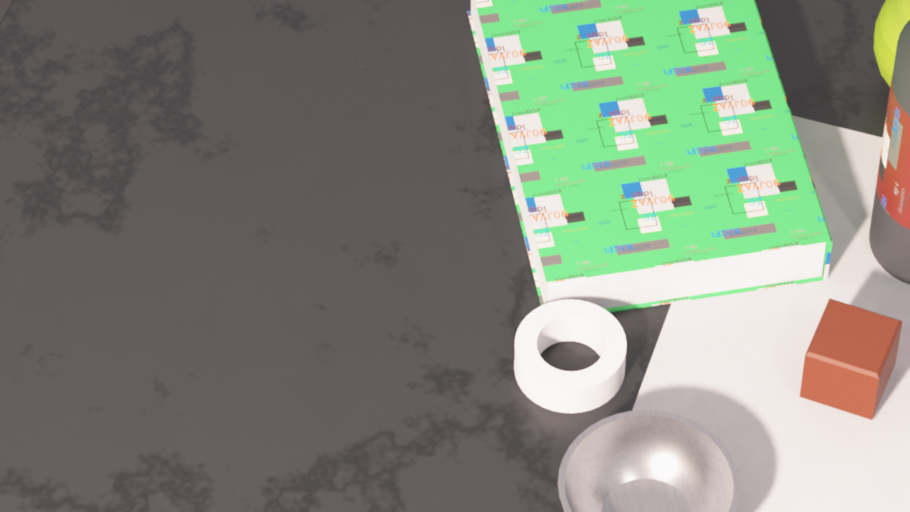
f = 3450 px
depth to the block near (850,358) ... 1.59 m
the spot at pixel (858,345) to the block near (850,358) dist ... 0.01 m
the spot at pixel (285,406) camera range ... 1.62 m
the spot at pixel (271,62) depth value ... 1.75 m
